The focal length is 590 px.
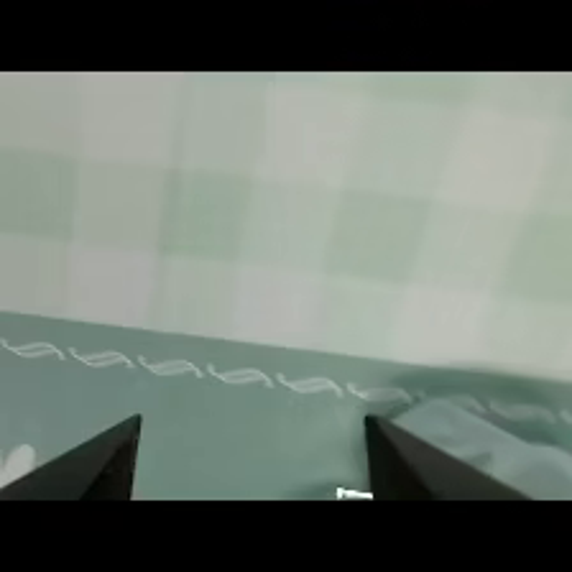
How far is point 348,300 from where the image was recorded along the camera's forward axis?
0.978 feet

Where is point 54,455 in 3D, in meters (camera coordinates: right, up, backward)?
(-0.113, -0.080, -0.341)

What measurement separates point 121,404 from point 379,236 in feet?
0.549

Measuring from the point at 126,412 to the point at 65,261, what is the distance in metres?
0.091

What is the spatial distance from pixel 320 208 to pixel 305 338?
0.226 ft

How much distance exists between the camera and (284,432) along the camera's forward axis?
1.079 feet

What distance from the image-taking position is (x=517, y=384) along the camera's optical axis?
0.309m

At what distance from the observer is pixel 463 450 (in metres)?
0.313

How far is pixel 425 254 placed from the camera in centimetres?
28.8

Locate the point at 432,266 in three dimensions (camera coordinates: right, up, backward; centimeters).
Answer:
(9.1, 2.5, -29.0)

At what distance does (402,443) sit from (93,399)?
0.207 m

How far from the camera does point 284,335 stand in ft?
1.013

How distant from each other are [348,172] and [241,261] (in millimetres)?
68

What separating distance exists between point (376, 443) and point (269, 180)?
145 millimetres

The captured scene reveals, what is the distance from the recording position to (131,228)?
29.3cm

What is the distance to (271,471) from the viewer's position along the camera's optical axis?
0.337 m

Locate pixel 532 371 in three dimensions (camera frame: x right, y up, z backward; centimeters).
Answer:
(14.8, -2.8, -30.6)

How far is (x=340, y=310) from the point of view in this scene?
0.301 m
